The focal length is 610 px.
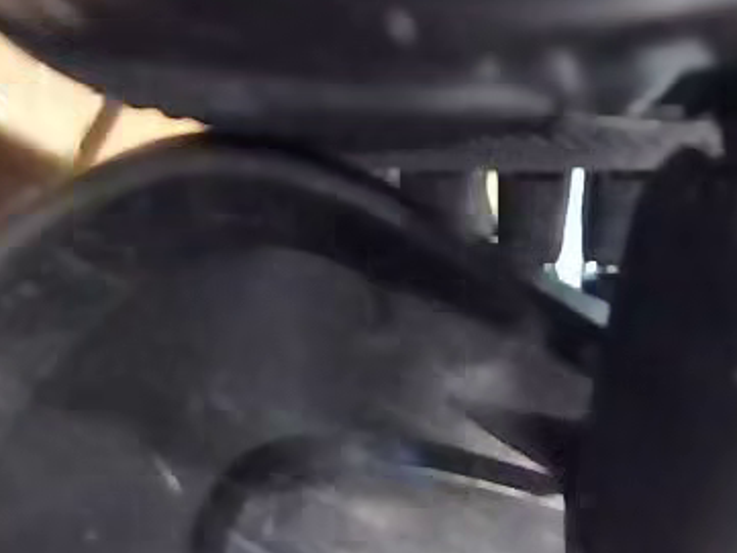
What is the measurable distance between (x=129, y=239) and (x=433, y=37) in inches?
2.19

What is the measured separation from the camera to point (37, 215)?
0.084 m

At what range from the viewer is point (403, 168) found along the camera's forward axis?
0.084 meters

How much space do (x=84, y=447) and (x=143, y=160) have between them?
0.057 metres

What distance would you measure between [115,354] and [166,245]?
0.024 meters

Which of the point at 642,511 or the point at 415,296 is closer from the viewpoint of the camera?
the point at 642,511

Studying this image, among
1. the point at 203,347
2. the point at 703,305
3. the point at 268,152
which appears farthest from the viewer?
the point at 203,347

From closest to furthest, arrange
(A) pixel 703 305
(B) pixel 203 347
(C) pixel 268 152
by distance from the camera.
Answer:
(A) pixel 703 305
(C) pixel 268 152
(B) pixel 203 347

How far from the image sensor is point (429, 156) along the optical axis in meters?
0.075

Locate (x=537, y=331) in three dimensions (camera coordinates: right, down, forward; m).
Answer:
(0.023, 0.008, 0.079)

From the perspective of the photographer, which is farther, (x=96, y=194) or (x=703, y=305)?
(x=96, y=194)

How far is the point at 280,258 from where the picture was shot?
0.090m

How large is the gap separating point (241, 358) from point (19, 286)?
29mm

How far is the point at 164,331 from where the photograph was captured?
3.92 inches

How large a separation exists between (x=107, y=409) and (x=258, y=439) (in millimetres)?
24

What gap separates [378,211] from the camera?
0.257 ft

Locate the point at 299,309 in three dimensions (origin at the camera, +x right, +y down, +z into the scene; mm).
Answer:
(-10, 5, 93)

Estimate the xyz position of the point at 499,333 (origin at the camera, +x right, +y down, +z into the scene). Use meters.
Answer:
(0.018, 0.008, 0.082)

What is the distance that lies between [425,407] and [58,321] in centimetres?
5.3

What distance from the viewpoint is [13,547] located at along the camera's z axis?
117 millimetres

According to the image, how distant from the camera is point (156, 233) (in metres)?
0.087

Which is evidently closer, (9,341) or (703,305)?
(703,305)

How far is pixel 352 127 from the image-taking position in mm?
63
